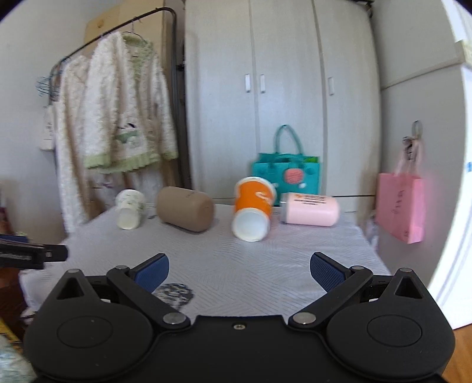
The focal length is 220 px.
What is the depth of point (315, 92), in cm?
92.8
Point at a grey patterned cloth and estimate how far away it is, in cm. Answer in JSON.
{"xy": [220, 274], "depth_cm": 28.1}
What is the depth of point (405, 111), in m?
0.72
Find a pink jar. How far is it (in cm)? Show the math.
Location: (300, 209)
Edges: (308, 224), (310, 194)
Size in the image = sqrt((310 - 308)^2 + (224 - 194)^2) = 30 px
Actual size ≈ 5.7 cm
Depth = focal length * actual size / size in the image = 220 * 5.7 / 30 = 41.8 cm
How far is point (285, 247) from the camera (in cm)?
34.2
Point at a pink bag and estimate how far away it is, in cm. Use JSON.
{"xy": [400, 190], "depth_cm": 73.1}
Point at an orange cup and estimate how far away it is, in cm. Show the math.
Location: (256, 194)
Edges: (234, 207), (271, 211)
Size in the image = sqrt((271 - 234)^2 + (211 - 207)^2) = 37 px
Actual size ≈ 6.2 cm
Depth = focal length * actual size / size in the image = 220 * 6.2 / 37 = 36.9 cm
